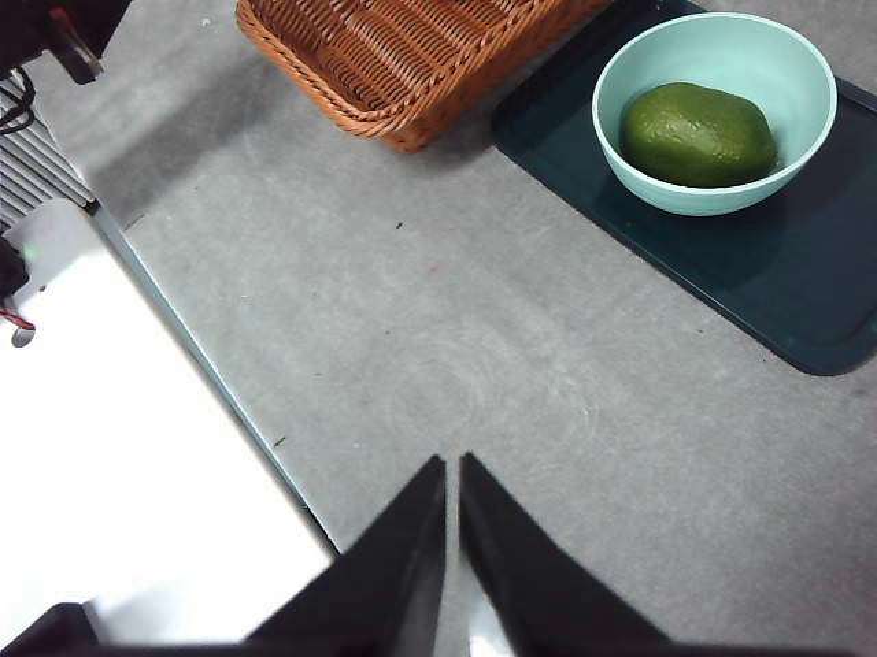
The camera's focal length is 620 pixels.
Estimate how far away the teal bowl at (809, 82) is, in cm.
31.5
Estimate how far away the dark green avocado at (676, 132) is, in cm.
32.8
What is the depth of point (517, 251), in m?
0.385
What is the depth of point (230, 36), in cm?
52.9
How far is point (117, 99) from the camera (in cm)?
52.8
